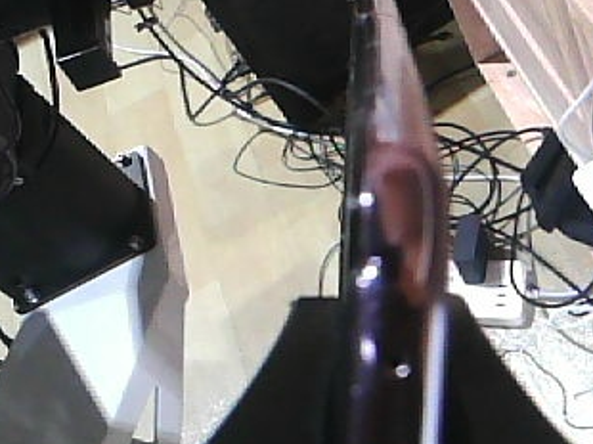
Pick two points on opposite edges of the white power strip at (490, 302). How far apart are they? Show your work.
Physical size ≈ 8.8 cm
Edges: (490, 261), (490, 326)
Size in the image = 326 − 261 = 65 px
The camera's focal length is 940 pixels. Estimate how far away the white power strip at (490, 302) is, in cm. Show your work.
Depth = focal length × physical size ÷ size in the image = 940 × 8.8 ÷ 65 = 127.3 cm
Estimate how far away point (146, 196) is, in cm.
57.3
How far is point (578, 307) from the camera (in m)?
1.244
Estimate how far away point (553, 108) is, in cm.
82.0
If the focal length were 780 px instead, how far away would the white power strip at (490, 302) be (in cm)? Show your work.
Depth = focal length × physical size ÷ size in the image = 780 × 8.8 ÷ 65 = 105.6 cm
